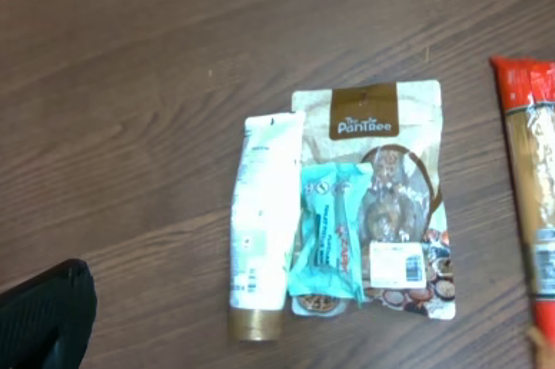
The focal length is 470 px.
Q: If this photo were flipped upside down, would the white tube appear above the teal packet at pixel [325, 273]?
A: no
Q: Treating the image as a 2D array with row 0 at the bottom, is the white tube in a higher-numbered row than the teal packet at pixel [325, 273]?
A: yes
